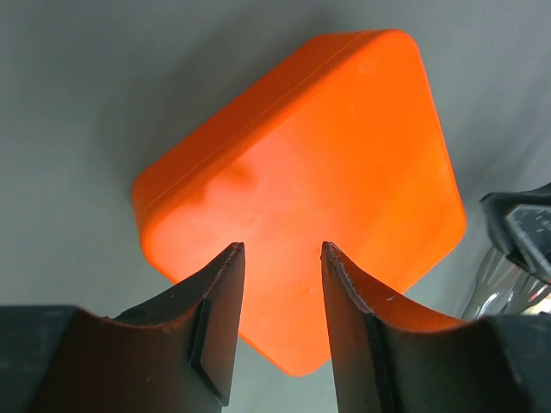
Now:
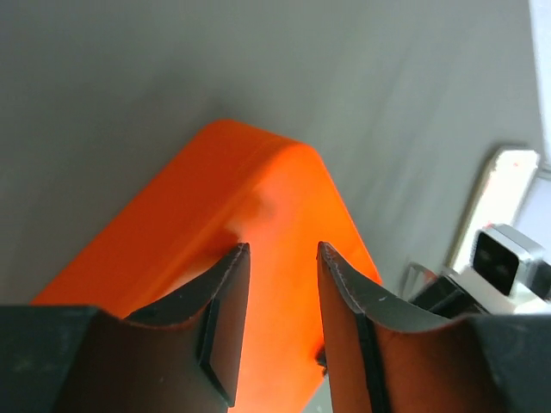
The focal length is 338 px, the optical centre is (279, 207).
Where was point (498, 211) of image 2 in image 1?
out of view
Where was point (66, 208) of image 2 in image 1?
[200, 78]
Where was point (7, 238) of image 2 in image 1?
[159, 91]
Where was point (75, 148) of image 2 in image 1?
[214, 30]
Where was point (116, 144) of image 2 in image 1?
[242, 34]
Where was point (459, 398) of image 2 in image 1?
on the gripper
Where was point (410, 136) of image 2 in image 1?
[500, 94]
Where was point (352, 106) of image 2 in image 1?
[441, 46]
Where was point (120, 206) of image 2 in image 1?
[237, 88]
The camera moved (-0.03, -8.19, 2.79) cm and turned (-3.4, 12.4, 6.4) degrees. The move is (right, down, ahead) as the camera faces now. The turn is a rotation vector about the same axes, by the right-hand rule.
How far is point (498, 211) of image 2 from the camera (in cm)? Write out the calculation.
Same point in image 1: out of view, so can't triangulate
Depth by eye ≈ 65.0 cm
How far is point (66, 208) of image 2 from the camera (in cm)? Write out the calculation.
Same point in image 1: (200, 78)
Lens distortion: small
With the camera's turn undone = (200, 78) rotated by (3.4, -12.4, -6.4) degrees = (97, 57)
Parallax in y = 57 − 208 = -151 px
Pixels from centre = 57 − 207 = -150 px
Depth = (focal length × move down − pixels from centre × move ahead) / parallax = (338 × (-8.19) − (-150) × 2.79) / (-151) = (-2768.22 − (-418.5)) / (-151) = -2349.72 / (-151) = 15.6 cm
